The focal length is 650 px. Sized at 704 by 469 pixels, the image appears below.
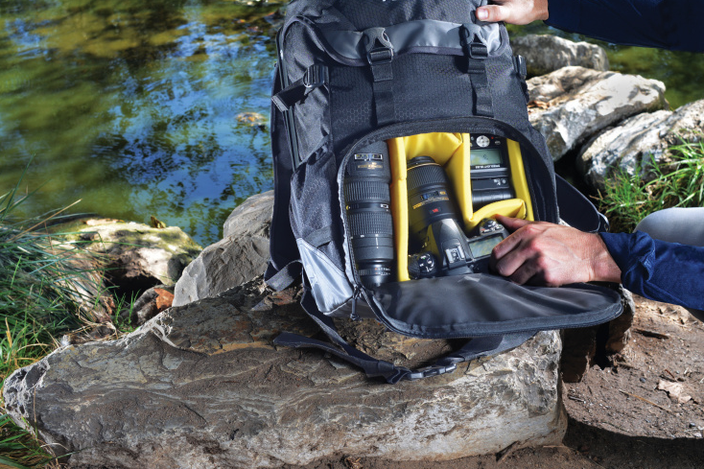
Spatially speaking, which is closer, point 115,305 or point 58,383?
point 58,383

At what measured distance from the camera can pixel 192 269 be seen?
2.61m

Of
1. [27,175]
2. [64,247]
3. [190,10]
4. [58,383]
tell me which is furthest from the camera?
[190,10]

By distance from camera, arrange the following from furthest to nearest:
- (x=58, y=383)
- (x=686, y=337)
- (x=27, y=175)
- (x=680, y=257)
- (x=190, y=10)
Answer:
(x=190, y=10) → (x=27, y=175) → (x=686, y=337) → (x=58, y=383) → (x=680, y=257)

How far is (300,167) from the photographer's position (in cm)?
177

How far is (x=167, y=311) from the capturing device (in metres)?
1.98

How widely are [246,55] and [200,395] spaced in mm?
3657

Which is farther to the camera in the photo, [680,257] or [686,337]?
[686,337]

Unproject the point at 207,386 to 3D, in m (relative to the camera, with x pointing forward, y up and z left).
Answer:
(1.74, -0.40, 0.38)

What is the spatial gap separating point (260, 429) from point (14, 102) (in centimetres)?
363

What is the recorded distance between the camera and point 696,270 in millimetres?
1435

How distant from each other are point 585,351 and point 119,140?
3139 mm

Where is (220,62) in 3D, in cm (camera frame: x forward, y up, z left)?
(480, 128, 98)

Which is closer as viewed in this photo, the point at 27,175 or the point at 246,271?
the point at 246,271

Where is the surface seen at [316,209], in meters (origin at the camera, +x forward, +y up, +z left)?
(1.77, 0.07, 0.10)

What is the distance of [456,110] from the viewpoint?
1794 millimetres

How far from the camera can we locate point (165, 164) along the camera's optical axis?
3.90 m

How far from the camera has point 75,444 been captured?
1.72 meters

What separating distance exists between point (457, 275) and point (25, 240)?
1.77 m

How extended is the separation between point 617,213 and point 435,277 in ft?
5.12

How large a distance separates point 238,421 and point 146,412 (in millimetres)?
241

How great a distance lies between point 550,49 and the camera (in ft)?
14.8

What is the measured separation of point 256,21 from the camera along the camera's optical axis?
534 cm
